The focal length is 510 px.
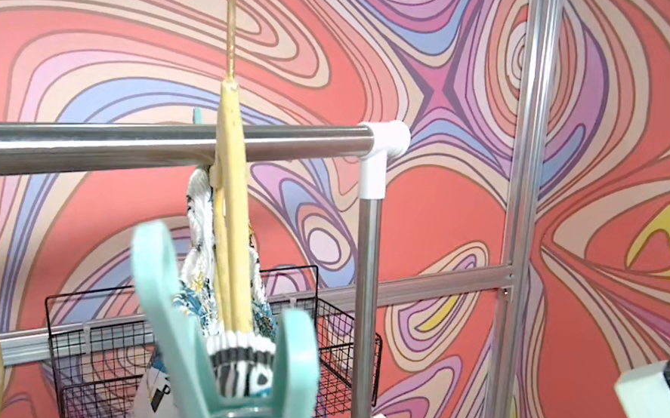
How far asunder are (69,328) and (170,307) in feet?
1.900

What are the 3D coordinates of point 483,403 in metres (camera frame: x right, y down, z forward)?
(0.275, 0.353, 0.993)

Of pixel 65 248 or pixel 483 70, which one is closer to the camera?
pixel 65 248

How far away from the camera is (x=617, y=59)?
83.8cm

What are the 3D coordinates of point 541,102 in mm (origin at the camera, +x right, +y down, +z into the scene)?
(322, -151, 929)

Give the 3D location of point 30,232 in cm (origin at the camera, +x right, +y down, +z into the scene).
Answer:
(-36.0, 2.4, 54.8)

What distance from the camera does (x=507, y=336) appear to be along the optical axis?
3.198 feet

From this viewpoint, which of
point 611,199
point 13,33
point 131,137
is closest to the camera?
point 131,137

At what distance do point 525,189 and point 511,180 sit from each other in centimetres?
2.6

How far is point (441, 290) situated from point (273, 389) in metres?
0.810

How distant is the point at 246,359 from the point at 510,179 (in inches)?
35.97

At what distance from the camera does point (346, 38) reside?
30.39 inches

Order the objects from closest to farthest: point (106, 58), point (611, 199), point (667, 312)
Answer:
1. point (106, 58)
2. point (667, 312)
3. point (611, 199)

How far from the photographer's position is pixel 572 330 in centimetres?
89.1

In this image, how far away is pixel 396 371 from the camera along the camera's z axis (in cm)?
87.9

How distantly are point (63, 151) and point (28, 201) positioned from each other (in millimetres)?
385

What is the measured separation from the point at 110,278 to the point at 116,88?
21.9 cm

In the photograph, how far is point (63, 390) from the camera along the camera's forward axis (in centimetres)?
57.1

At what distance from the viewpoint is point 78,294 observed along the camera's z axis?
1.906 ft

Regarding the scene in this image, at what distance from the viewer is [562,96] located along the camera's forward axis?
35.91 inches

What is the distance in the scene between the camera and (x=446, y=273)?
2.951 feet

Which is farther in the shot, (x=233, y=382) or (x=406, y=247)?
(x=406, y=247)

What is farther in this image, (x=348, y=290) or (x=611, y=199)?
(x=611, y=199)
